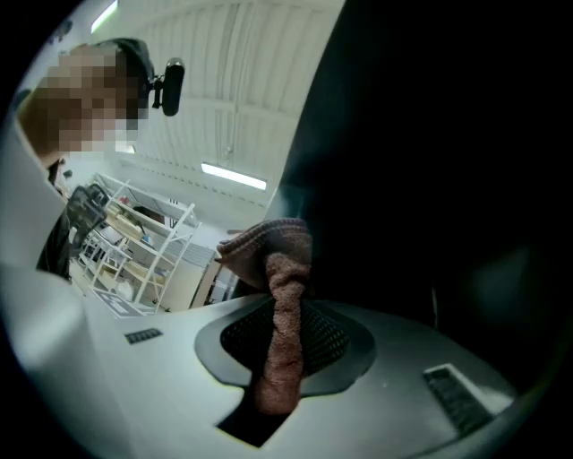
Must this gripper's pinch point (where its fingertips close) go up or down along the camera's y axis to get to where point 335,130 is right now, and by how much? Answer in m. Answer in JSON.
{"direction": "up", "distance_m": 0.146}

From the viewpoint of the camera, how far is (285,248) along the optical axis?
0.110 metres

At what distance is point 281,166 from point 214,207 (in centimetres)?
196.9

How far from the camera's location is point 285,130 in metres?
1.635

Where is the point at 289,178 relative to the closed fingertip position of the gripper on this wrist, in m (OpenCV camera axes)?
(0.010, -0.116, 0.066)

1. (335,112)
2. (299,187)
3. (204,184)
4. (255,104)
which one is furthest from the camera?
(204,184)

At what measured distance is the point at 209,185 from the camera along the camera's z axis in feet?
9.013

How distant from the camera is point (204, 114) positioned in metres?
1.539

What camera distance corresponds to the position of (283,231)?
0.112 metres

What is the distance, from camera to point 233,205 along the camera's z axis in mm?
2994

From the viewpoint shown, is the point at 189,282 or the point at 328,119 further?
the point at 189,282

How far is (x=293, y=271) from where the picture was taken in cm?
10.3

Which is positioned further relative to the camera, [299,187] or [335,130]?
[299,187]

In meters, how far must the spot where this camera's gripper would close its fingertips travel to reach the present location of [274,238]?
0.043

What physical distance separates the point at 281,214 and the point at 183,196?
3839 millimetres

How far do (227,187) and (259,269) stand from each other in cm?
302.9

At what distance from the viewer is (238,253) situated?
4.12 inches

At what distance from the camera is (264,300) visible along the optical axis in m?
0.091

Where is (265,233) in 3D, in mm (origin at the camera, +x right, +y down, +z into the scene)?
(-18, 6, 109)

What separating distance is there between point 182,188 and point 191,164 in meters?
0.820

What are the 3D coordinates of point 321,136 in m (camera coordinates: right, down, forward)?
(0.035, -0.091, 0.121)

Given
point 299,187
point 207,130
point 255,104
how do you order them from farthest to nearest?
point 207,130 → point 255,104 → point 299,187

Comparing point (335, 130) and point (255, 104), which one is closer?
point (335, 130)

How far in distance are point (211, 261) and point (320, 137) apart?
3.515 m

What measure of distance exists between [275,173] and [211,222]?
222.1 centimetres

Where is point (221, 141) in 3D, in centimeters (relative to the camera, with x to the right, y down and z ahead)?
(-108.4, -140.4, 188.4)

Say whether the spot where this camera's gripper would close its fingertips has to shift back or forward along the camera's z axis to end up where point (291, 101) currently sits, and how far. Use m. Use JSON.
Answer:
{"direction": "forward", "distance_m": 1.223}
